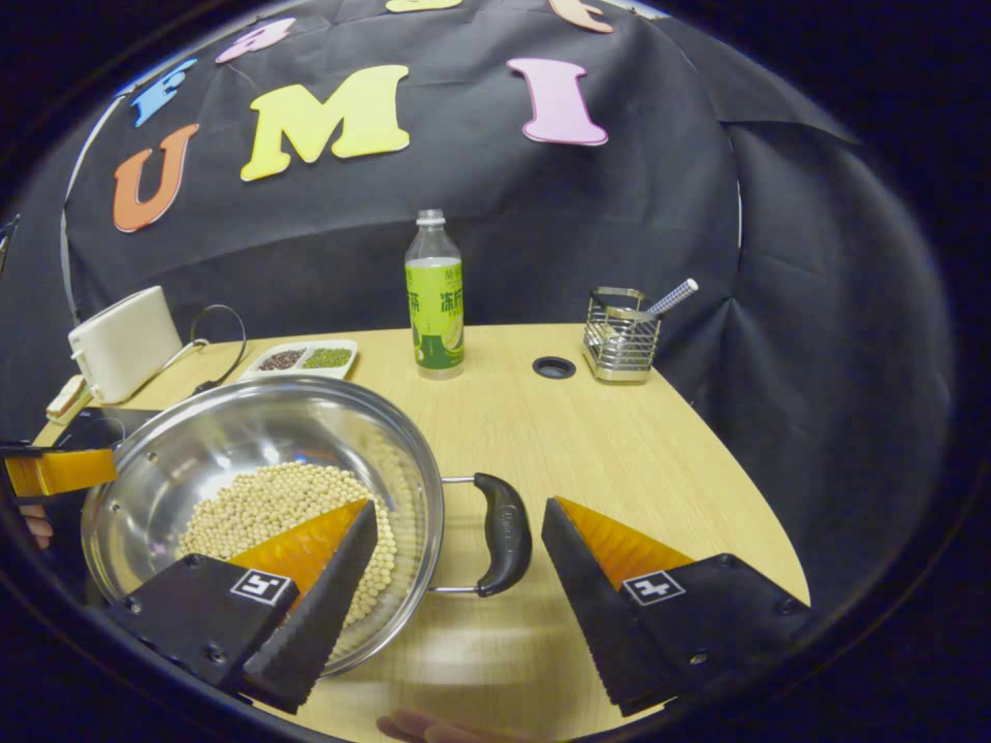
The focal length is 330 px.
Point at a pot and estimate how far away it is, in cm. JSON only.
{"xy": [255, 424], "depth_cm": 25.2}
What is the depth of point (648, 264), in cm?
57.8
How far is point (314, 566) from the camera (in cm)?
8.6
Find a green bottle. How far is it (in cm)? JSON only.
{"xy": [435, 266], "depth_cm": 32.7}
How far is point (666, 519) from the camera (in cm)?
19.8
